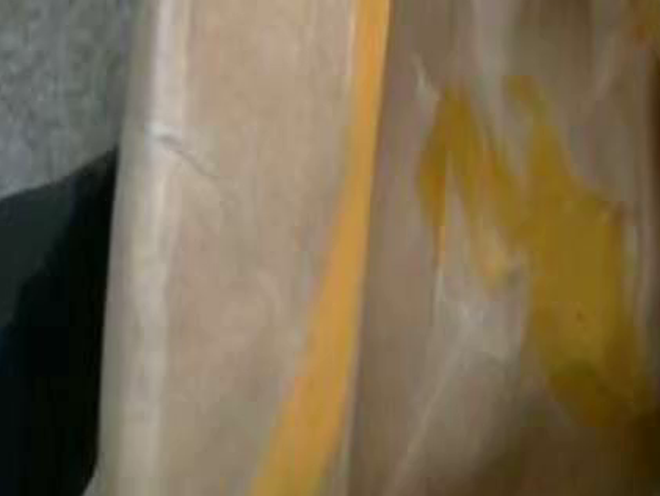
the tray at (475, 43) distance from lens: 13.7 cm.
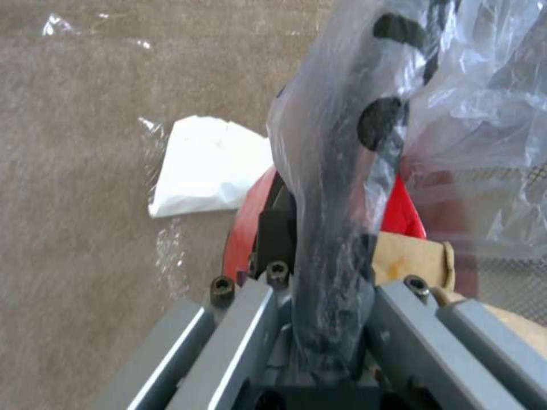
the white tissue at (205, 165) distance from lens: 41.8 cm.
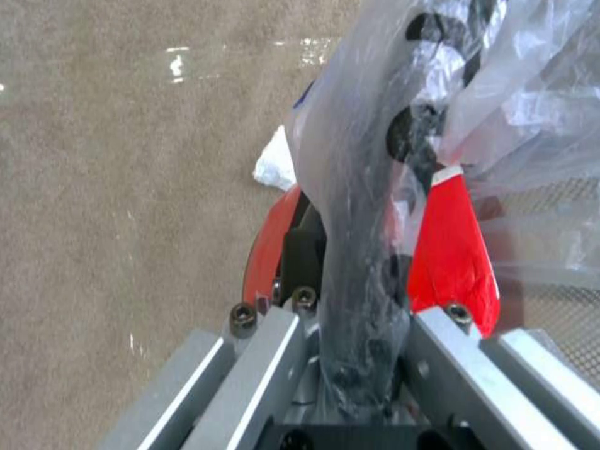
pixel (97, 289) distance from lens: 40.2 cm.
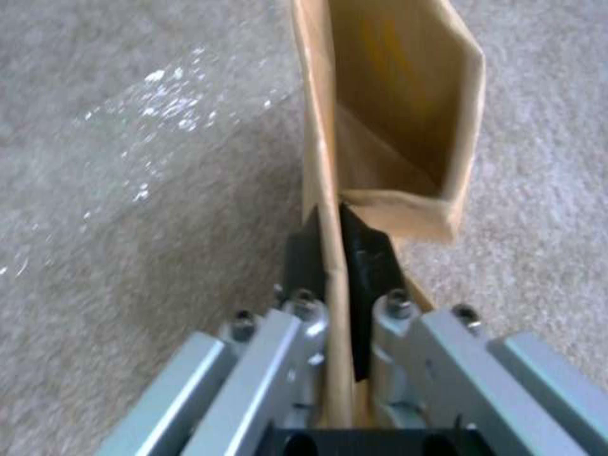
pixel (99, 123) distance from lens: 15.3 cm.
